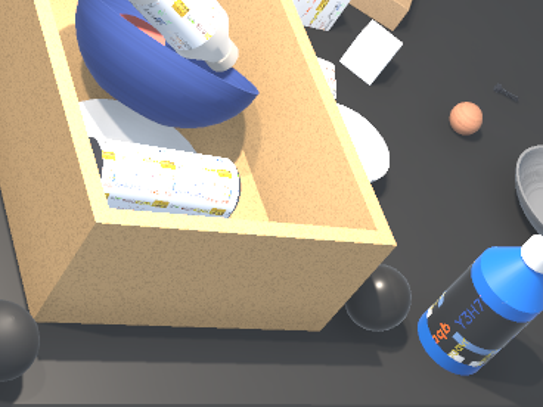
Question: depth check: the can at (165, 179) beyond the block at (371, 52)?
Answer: No

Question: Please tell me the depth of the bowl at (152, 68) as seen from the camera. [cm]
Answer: 108.2 cm

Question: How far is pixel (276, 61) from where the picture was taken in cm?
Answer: 119.9 cm

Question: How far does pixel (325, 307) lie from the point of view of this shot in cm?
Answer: 110.7 cm

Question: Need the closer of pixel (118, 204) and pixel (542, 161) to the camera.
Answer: Pixel (118, 204)

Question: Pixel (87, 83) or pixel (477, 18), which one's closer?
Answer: Pixel (87, 83)

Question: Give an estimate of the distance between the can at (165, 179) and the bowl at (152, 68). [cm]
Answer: 9.7 cm

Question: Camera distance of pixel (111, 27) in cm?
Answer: 108.5 cm

